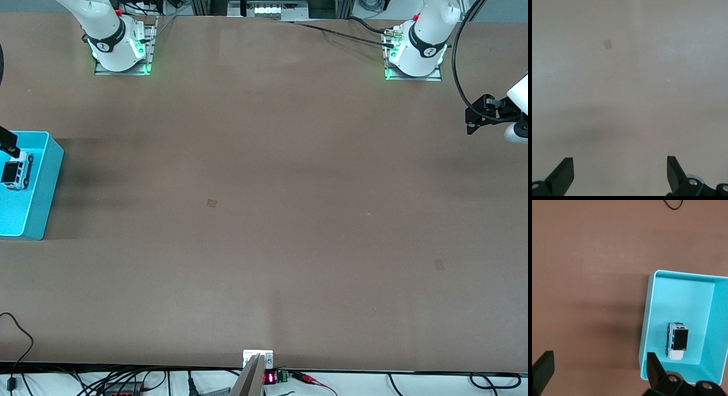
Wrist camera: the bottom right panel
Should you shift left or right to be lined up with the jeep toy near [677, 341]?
right
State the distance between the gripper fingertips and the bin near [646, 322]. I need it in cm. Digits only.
32.9
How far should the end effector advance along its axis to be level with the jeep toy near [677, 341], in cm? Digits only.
32.1
